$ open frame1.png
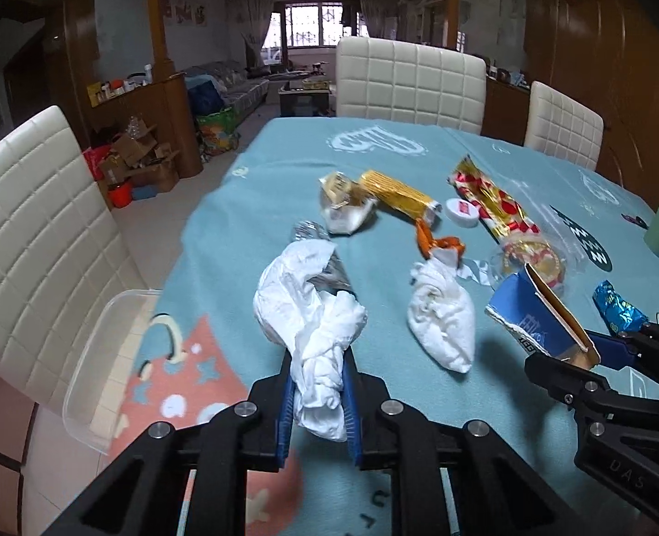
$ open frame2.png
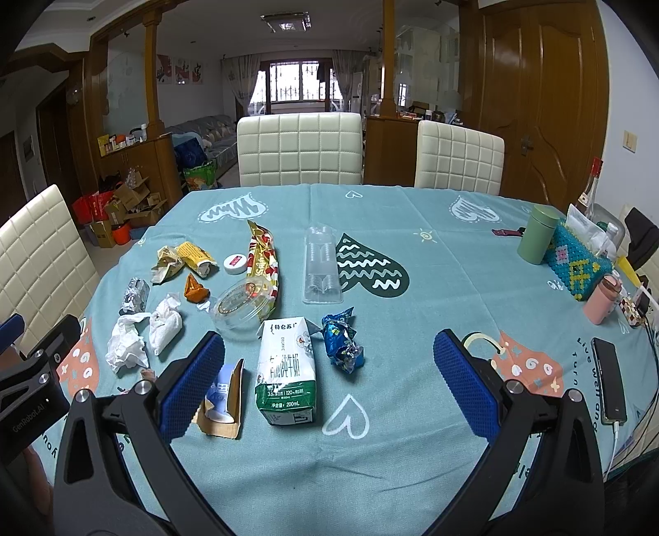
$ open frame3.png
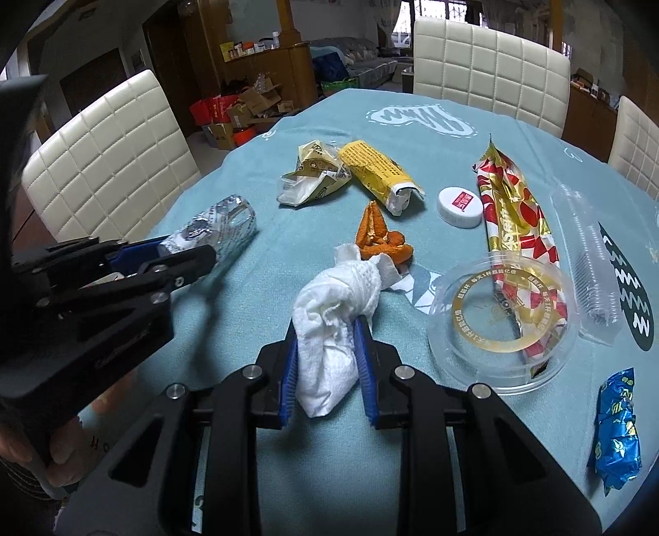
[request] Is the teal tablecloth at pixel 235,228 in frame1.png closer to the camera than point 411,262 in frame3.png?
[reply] nope
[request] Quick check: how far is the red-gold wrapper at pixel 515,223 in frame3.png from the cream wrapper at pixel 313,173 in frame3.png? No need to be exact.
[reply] about 17 centimetres
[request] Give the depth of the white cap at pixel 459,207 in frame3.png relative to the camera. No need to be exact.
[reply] about 17 centimetres
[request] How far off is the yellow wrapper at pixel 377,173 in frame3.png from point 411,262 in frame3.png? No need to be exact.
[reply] about 7 centimetres
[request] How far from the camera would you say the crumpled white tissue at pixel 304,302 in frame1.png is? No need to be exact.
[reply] about 12 centimetres
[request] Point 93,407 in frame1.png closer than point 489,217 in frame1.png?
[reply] nope
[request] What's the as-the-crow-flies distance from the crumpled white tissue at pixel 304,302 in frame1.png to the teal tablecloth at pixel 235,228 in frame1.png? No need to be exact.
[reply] about 17 centimetres
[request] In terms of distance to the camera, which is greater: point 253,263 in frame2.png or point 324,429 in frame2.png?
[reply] point 253,263 in frame2.png
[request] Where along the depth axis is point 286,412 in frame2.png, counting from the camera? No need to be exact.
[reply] about 18 centimetres
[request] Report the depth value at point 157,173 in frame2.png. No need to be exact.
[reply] about 185 centimetres
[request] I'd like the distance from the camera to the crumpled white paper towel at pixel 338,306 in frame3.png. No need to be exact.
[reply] about 11 centimetres
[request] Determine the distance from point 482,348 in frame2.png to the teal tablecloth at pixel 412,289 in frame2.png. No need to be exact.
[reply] about 13 centimetres
